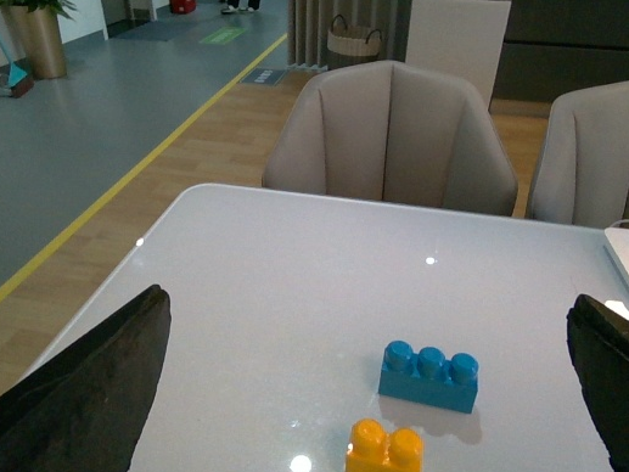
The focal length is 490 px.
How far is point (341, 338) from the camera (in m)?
0.57
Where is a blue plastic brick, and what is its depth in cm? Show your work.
Location: (423, 378)
Endpoints: (383, 366), (477, 385)
Span in pixels = sqrt((477 - 383)**2 + (385 - 366)**2) = 96 px
Physical span ~ 9.0 cm
Depth = focal length * physical span / span in pixels = 490 * 9.0 / 96 = 45.9 cm
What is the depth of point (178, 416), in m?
0.47
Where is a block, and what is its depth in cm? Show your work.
Location: (386, 461)
Endpoints: (349, 448), (421, 463)
Span in pixels = sqrt((421 - 349)**2 + (463 - 448)**2) = 74 px
Physical span ~ 5.9 cm
Depth = focal length * physical span / span in pixels = 490 * 5.9 / 74 = 39.1 cm
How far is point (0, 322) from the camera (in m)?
1.55
